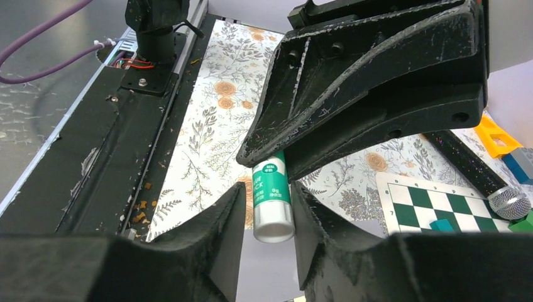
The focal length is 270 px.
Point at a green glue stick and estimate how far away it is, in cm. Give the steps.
Location: (273, 209)
Edge pixels: (264, 161), (275, 242)
Apparent size = sqrt((275 - 264)^2 + (242 - 161)^2) = 82 px
Real size ≈ 4.1 cm
Depth = focal length * real size / apparent size = 270 * 4.1 / 82 = 13.5 cm
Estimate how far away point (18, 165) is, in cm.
32.9
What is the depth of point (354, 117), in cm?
15.6
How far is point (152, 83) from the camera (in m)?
0.462
